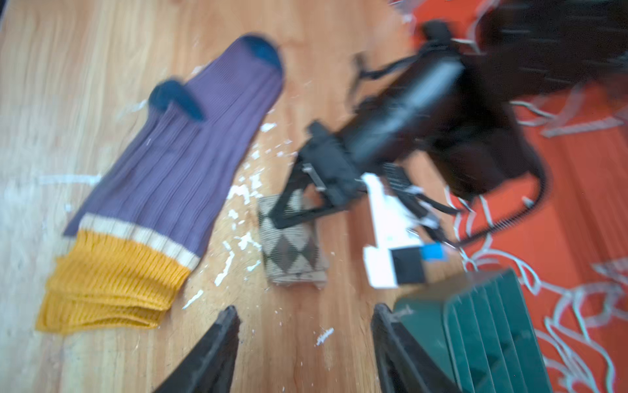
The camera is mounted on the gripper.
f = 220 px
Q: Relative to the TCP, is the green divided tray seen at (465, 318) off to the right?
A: yes
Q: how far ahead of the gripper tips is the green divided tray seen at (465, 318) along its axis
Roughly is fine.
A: 16 cm or so.
